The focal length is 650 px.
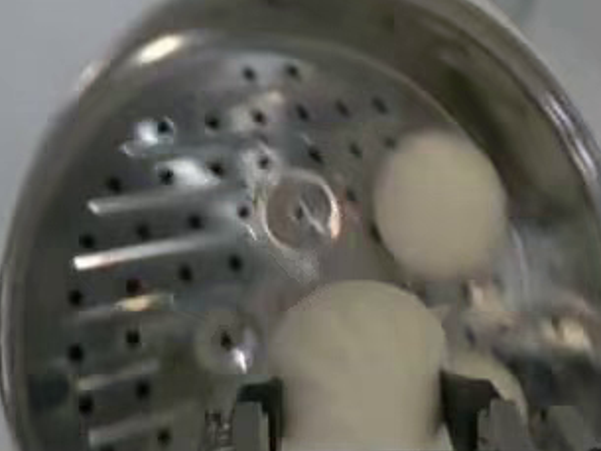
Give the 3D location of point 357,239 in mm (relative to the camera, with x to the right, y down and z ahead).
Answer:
(31, 7, 344)

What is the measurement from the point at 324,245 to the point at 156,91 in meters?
0.11

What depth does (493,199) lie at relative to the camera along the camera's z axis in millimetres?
326

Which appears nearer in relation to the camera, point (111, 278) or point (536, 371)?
point (111, 278)

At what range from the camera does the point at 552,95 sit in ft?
1.05

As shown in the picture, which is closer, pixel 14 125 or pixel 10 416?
pixel 10 416

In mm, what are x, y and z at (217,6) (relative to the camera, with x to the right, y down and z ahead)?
(-33, -87, 264)

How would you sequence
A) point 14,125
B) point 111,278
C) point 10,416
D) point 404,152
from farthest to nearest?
point 14,125
point 404,152
point 111,278
point 10,416

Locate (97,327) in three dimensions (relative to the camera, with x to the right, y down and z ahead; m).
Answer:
(-0.087, 0.044, 0.284)

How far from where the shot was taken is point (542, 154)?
0.34 m

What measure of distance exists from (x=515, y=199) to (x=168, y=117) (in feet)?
0.64

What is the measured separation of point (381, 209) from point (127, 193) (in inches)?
4.99

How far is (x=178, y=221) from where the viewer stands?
306mm

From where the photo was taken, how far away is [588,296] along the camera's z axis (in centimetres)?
34.0

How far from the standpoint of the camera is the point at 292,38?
33.5cm

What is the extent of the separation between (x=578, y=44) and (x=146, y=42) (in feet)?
1.75

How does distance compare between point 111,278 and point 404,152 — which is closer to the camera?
point 111,278

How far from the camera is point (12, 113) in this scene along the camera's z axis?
42.3 centimetres

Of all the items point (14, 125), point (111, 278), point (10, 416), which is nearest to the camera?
point (10, 416)

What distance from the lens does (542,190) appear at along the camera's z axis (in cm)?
35.0

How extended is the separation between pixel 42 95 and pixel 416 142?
250 millimetres

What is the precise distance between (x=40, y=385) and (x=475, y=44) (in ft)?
0.82

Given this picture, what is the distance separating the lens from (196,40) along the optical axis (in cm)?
29.0
